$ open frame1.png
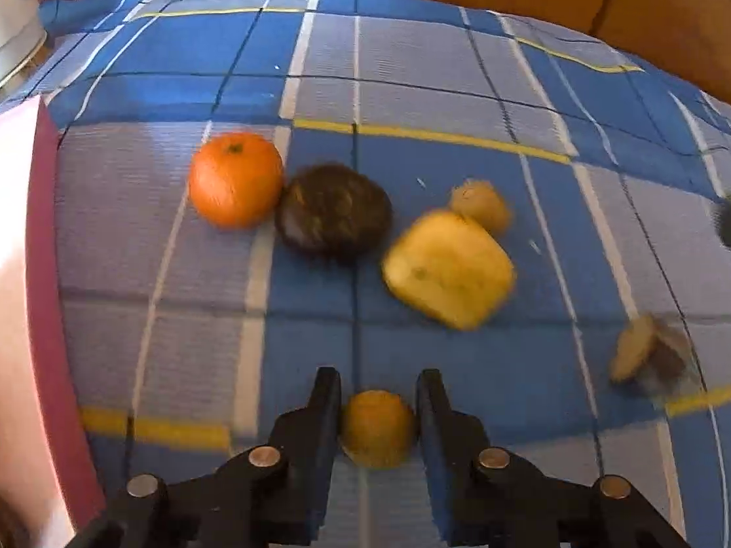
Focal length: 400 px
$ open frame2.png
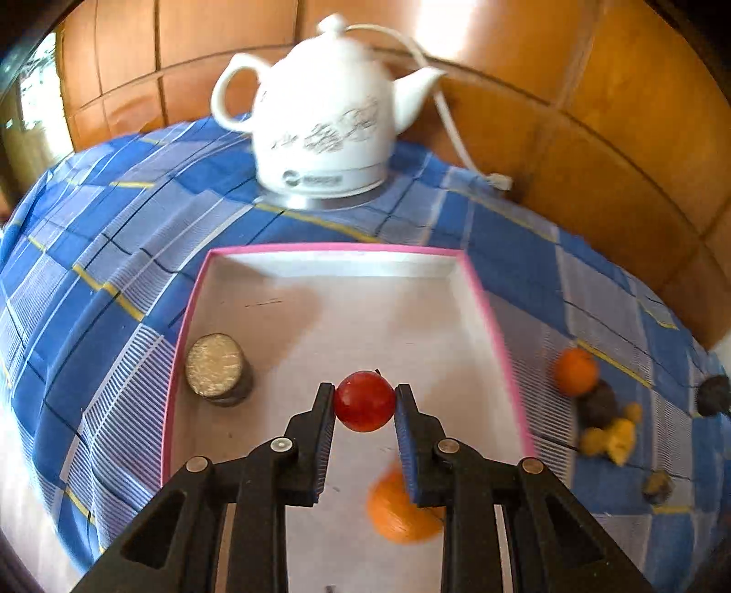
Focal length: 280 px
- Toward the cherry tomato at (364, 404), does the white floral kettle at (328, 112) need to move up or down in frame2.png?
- down
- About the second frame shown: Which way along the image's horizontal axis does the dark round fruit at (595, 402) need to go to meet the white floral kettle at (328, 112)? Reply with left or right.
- left
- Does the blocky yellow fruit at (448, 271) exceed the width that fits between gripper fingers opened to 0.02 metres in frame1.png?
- yep
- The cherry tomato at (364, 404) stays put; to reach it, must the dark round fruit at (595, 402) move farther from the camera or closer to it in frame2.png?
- closer
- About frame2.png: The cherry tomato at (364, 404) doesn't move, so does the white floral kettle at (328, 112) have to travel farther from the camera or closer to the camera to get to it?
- closer
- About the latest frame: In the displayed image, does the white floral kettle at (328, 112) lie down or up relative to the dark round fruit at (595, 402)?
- up
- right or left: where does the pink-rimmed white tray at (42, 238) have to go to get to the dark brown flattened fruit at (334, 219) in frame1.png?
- right
